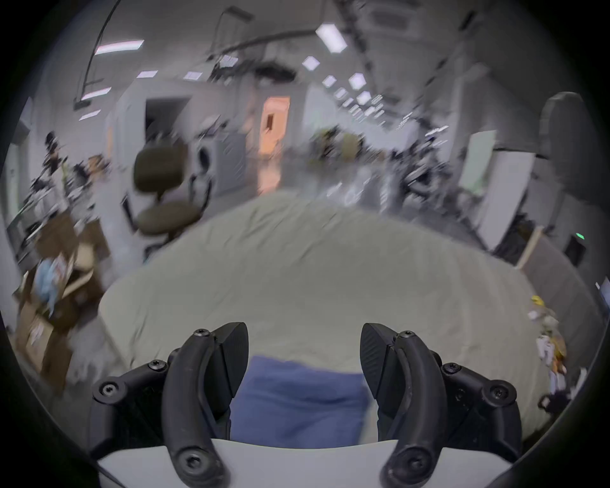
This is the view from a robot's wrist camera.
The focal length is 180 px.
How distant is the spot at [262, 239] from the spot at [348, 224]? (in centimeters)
approximately 40.7 cm

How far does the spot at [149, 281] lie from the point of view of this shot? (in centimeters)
approximately 40.5 cm

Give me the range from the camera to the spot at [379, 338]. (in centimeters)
approximately 8.6 cm

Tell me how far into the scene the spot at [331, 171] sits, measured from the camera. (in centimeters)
approximately 475.1 cm

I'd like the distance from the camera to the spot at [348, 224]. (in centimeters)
approximately 82.8 cm

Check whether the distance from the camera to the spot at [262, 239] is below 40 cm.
no

